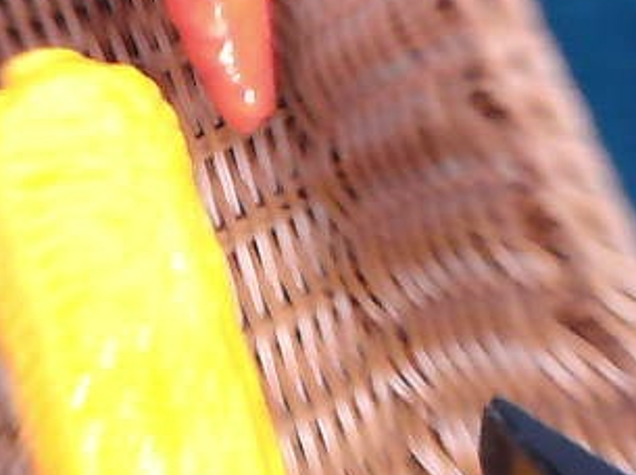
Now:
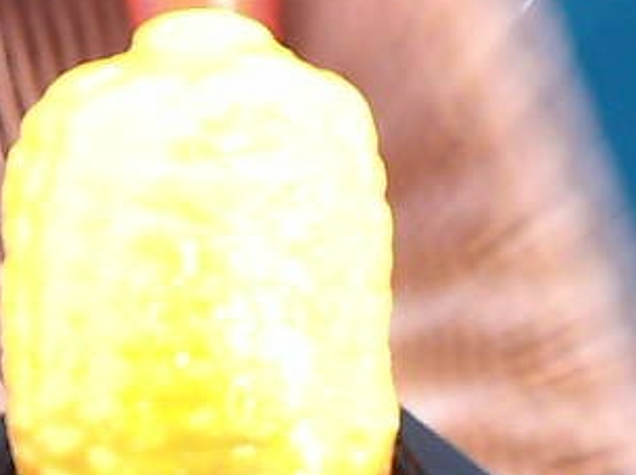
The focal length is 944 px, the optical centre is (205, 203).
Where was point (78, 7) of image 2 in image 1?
out of view
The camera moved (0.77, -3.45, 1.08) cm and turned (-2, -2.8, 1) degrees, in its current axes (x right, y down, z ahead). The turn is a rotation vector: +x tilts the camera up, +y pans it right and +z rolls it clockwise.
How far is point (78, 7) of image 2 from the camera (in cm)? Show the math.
Match in image 1: out of view, so can't triangulate
Estimated depth: about 20.7 cm
